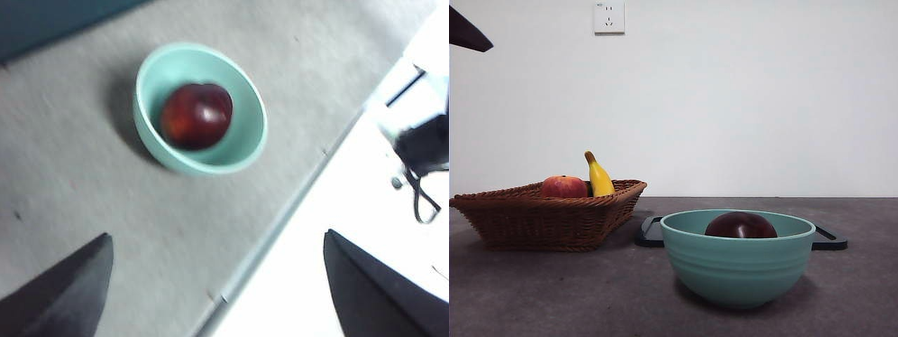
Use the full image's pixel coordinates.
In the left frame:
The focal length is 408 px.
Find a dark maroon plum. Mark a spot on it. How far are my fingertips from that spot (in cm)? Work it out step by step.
Where the fingertips would meet: at (223, 242), depth ≈ 12.3 cm
Dark maroon plum: at (195, 116), depth ≈ 33.6 cm
Ahead = object depth - fingertip depth = 33.6 - 12.3 = 21.3 cm
Right of the fingertips ≈ -2.0 cm
Down from the fingertips ≈ -5.3 cm
Distance = sqrt(ahead^2 + right^2 + down^2) = sqrt(21.3^2 + (-2.0)^2 + (-5.3)^2) = 22.0 cm
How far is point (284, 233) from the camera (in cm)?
39.7
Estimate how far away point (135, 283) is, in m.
0.309
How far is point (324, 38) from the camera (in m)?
0.566
